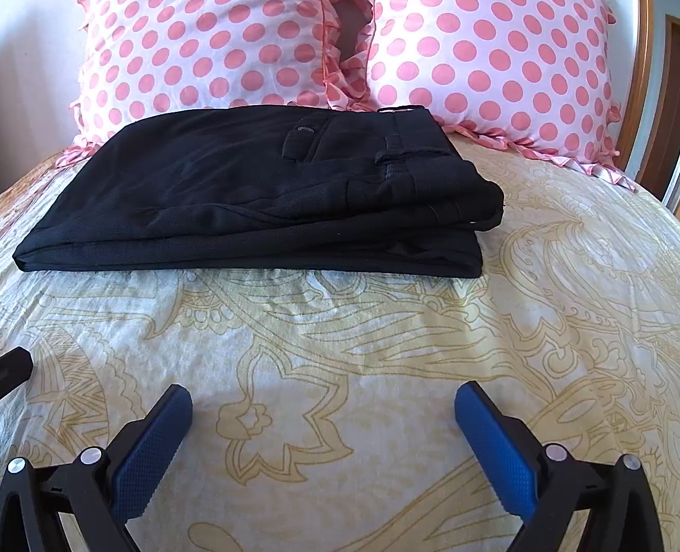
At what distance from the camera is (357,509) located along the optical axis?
0.076 m

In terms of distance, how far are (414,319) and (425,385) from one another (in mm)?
32

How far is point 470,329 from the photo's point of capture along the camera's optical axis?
0.427ft

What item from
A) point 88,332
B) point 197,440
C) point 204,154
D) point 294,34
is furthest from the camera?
point 294,34

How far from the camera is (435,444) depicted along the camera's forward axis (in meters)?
0.093

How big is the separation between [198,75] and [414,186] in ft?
1.138

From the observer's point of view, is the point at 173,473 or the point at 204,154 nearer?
the point at 173,473

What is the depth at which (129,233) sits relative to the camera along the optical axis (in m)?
0.141

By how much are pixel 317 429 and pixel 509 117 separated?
0.391 metres

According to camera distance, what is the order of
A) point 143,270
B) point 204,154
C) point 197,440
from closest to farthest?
point 197,440
point 143,270
point 204,154

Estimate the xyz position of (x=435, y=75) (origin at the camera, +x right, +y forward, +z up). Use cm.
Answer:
(11.5, 30.8, 23.7)

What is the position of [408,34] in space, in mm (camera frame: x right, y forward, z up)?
(86, 295, 294)

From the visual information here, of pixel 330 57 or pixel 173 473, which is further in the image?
pixel 330 57

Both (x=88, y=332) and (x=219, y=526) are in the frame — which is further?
(x=88, y=332)

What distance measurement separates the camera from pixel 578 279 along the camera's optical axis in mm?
159

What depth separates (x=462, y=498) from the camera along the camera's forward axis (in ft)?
0.255

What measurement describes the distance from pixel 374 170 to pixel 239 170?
8.1cm

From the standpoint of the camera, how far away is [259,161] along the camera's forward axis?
0.187m

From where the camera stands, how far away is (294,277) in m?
0.149

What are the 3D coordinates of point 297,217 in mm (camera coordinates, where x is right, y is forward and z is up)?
(-19, 142, 27)

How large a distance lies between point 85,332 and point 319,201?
0.130 m

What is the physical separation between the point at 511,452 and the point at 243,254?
0.429 ft

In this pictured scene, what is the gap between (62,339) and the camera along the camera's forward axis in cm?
11.1
